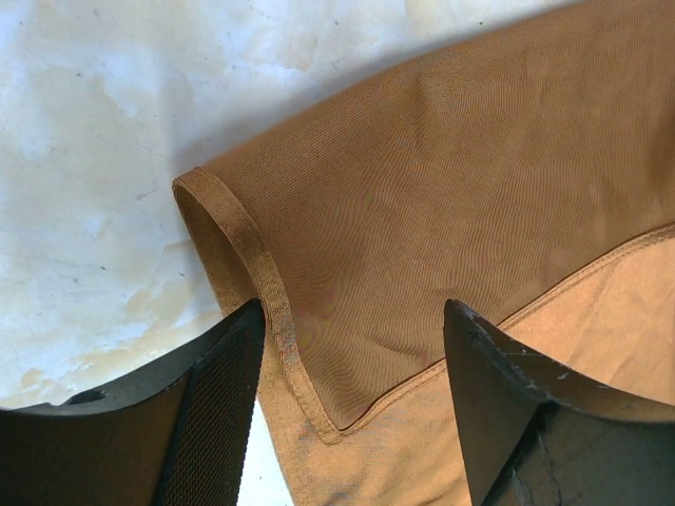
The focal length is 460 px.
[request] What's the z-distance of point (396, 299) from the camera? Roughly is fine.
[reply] Approx. 19 centimetres.
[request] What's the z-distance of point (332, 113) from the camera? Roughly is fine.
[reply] Approx. 15 centimetres.
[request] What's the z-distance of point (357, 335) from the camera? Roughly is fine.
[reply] Approx. 19 centimetres.
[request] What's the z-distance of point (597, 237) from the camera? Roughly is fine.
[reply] Approx. 23 centimetres.
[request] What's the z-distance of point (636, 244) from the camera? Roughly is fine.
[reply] Approx. 24 centimetres.
